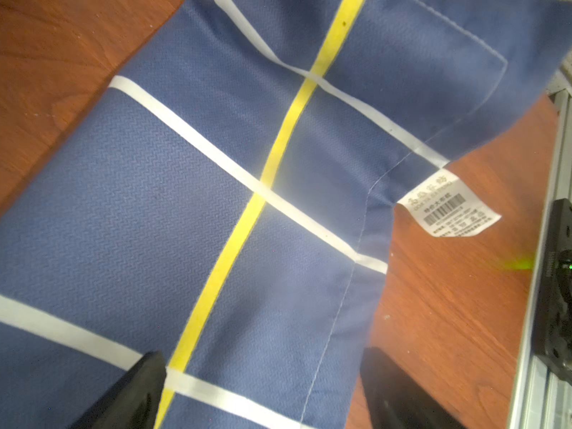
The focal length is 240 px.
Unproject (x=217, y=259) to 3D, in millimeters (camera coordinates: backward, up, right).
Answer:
(-140, -25, -41)

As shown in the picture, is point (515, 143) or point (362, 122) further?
point (515, 143)

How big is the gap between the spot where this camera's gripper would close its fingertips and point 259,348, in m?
0.05

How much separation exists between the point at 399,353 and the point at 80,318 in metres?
0.21

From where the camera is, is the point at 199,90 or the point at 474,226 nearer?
the point at 199,90

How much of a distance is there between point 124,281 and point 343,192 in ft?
0.49

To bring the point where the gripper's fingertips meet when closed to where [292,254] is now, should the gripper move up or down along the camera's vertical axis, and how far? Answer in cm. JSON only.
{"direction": "up", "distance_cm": 2.6}

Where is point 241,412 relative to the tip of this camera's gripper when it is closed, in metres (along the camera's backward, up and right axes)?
(-0.037, -0.053, -0.018)

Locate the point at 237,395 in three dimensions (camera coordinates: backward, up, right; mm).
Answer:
(-133, -96, -28)

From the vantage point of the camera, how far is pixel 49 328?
0.10 meters

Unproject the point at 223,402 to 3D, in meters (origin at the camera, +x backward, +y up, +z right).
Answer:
(-0.129, -0.097, -0.035)

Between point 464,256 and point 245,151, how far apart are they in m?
0.22

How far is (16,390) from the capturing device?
0.10 meters

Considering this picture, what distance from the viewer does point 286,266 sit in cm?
15.8

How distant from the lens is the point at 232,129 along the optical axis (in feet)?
0.51

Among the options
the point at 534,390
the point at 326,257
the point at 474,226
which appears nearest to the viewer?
the point at 326,257

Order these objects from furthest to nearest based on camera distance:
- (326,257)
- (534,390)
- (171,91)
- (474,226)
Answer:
1. (534,390)
2. (474,226)
3. (326,257)
4. (171,91)

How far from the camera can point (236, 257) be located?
0.14 metres

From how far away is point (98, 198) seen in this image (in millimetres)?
120

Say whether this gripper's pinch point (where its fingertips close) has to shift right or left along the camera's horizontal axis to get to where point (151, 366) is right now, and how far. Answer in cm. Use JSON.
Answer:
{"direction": "left", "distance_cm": 3.9}

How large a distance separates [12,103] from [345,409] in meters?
0.25

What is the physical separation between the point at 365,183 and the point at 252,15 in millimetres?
133

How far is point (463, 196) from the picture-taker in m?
0.19

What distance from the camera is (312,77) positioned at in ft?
0.55

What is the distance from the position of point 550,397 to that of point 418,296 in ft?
0.61

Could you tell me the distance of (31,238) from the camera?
106 mm

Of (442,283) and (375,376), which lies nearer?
(375,376)
